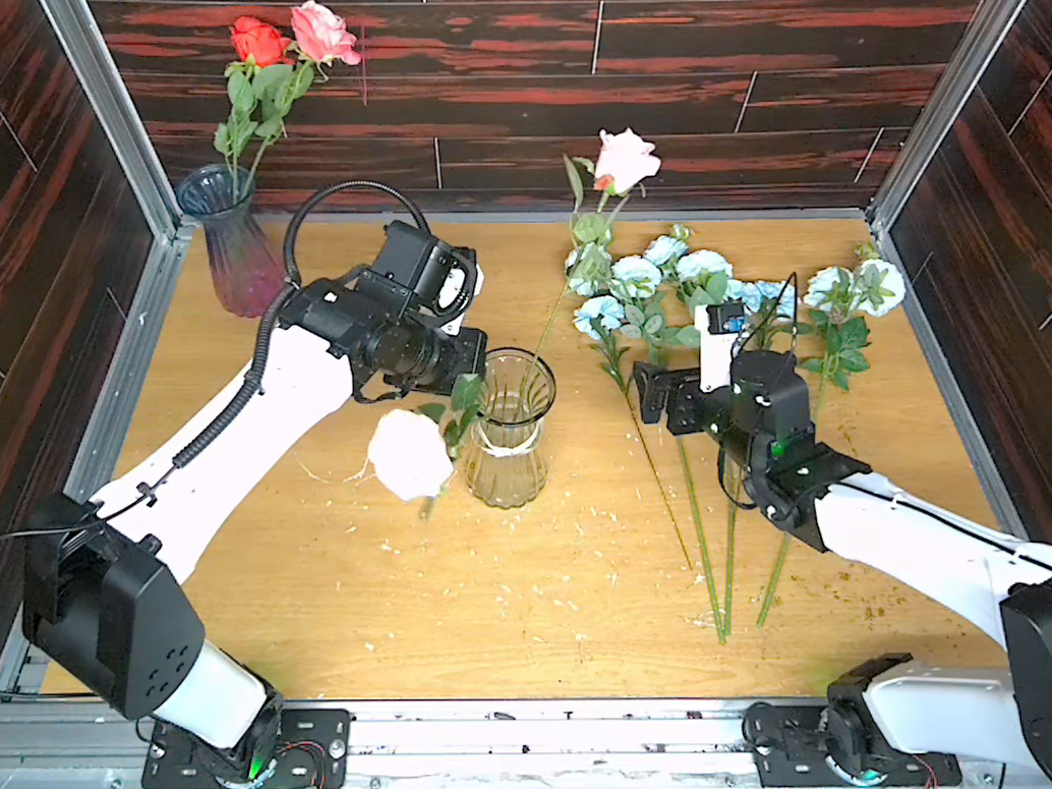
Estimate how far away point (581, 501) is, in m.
0.921
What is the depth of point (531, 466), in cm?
97.4
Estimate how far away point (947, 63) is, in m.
1.035
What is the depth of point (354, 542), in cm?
89.6
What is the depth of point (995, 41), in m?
0.982
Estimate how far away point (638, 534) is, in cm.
89.3
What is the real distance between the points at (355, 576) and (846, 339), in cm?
71.0
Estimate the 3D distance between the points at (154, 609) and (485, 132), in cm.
81.5
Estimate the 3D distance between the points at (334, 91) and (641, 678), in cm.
83.8
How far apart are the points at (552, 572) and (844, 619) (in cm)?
32.9
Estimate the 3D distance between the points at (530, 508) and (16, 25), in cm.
84.0
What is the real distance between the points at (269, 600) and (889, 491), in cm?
64.7
